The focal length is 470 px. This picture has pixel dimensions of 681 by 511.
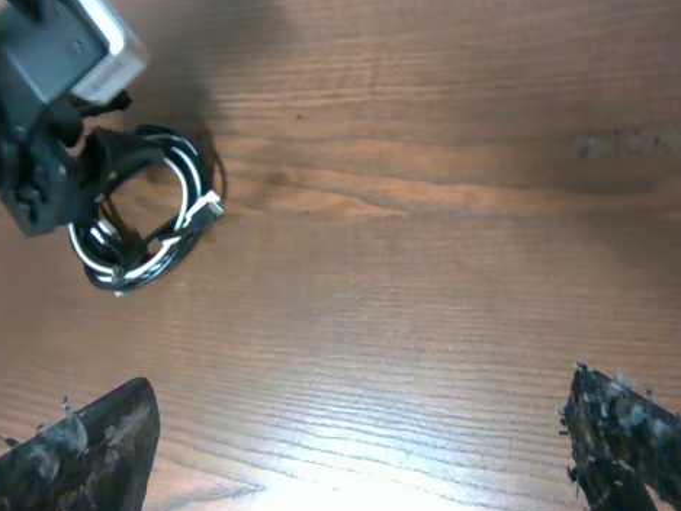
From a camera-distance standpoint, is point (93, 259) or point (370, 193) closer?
point (370, 193)

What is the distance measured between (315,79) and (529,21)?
0.476ft

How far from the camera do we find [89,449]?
0.080m

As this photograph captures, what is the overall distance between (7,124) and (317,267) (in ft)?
0.619

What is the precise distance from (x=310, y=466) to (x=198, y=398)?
3.56 inches

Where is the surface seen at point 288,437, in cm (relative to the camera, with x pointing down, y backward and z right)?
(11.6, -30.1, -3.3)

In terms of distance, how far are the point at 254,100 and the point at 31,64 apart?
143mm

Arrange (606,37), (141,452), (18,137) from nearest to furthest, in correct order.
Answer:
1. (141,452)
2. (18,137)
3. (606,37)

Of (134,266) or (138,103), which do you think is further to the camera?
(138,103)

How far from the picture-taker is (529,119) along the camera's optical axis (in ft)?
0.940

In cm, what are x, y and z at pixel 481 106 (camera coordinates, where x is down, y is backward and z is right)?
(-9.4, -29.6, 9.0)

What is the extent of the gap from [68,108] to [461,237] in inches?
9.17

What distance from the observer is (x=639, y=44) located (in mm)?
274

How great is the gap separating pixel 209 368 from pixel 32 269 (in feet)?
0.597

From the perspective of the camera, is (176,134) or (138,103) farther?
(138,103)

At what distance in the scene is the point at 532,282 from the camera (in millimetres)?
272

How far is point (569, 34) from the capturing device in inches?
11.29

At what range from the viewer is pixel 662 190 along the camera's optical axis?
0.259 metres

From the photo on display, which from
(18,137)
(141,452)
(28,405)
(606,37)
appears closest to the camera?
(141,452)

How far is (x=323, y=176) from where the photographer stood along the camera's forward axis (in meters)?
0.321

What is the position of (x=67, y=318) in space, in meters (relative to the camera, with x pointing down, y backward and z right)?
(0.049, -0.366, -0.210)

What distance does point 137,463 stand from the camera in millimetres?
96

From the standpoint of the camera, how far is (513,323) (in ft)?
0.893
